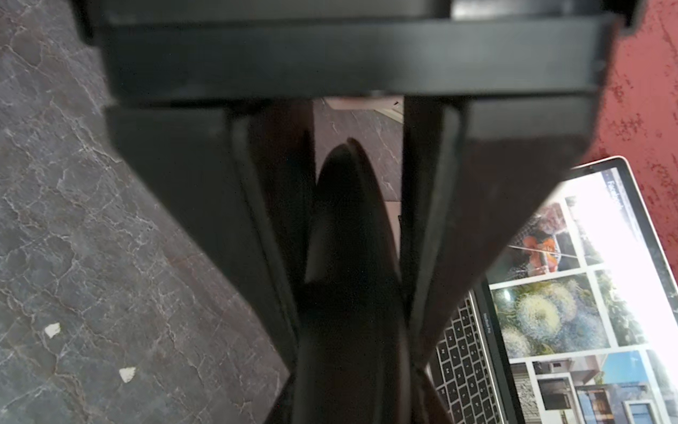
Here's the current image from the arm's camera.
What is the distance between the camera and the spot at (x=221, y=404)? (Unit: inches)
10.4 in
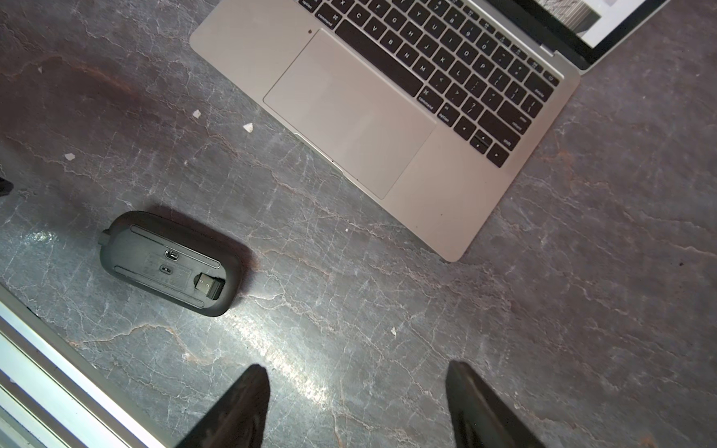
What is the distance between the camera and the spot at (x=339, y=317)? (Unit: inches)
9.6 in
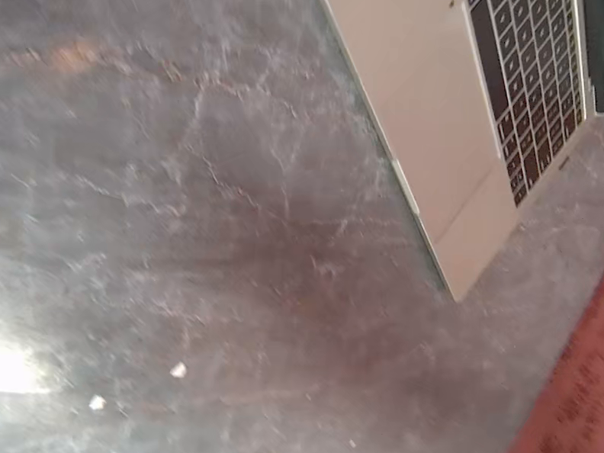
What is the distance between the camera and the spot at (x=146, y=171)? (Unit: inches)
9.1 in
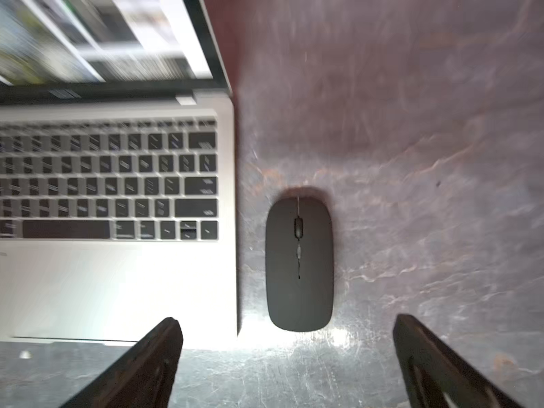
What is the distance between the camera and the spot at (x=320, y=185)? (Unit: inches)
8.0 in
